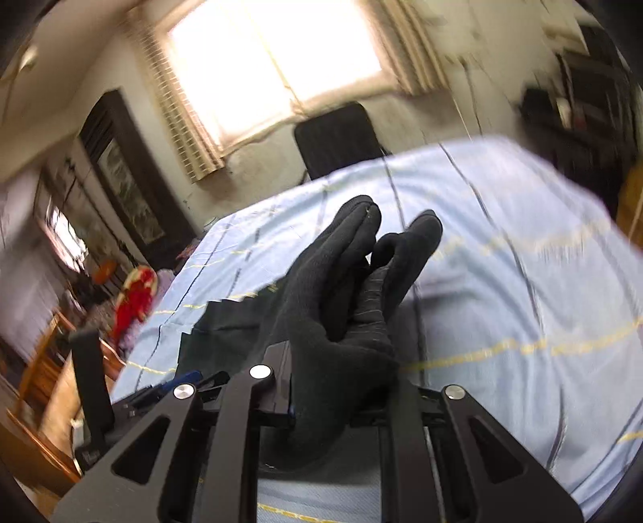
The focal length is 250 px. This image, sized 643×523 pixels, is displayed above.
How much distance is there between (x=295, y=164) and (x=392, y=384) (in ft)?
4.768

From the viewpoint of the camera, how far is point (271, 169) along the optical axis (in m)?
1.412

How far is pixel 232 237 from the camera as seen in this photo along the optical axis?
0.628 m

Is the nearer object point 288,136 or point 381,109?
point 381,109

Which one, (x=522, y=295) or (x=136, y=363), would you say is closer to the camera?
(x=522, y=295)

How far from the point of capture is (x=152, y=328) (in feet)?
1.460

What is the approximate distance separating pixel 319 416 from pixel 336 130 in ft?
4.436

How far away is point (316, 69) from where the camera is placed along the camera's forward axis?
1013mm

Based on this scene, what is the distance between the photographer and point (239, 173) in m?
1.447

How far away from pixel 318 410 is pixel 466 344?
184mm

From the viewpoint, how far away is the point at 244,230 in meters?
0.629

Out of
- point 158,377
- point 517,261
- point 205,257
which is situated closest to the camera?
point 517,261

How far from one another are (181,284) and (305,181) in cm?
101.8

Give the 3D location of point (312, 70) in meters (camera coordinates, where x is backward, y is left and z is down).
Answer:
(-1.016, 0.035, -1.030)

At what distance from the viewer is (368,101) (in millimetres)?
1086

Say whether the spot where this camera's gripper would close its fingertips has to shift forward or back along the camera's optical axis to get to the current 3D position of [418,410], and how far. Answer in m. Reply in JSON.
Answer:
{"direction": "back", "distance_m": 0.070}

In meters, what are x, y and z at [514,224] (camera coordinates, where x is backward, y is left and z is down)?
(-0.268, -0.279, -0.056)

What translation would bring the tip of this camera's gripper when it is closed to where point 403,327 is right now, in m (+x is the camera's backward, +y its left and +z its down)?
(-0.106, -0.085, 0.028)

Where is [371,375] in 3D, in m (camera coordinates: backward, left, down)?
(-0.072, -0.017, 0.036)

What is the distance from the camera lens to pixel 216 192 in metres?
1.537

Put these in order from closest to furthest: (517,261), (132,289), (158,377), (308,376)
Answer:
(308,376) < (517,261) < (158,377) < (132,289)

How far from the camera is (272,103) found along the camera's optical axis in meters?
1.167

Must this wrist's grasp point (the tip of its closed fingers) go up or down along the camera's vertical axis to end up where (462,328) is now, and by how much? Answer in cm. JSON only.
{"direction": "down", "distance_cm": 2.6}

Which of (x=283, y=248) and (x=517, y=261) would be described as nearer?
(x=517, y=261)

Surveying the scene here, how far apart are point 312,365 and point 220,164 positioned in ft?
4.846

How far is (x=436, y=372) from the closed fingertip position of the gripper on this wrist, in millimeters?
133

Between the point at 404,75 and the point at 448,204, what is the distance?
92.8cm
